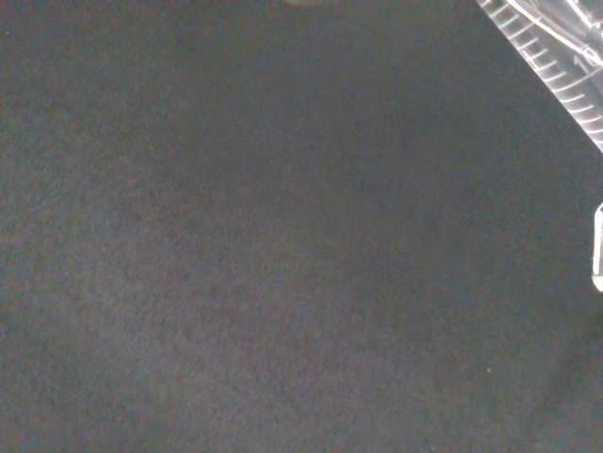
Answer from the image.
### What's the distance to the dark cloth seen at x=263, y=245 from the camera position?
0.265 metres

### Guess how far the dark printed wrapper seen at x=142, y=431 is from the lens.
I'd need a view that shows the dark printed wrapper, and this one doesn't.

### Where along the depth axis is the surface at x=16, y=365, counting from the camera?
0.275 metres

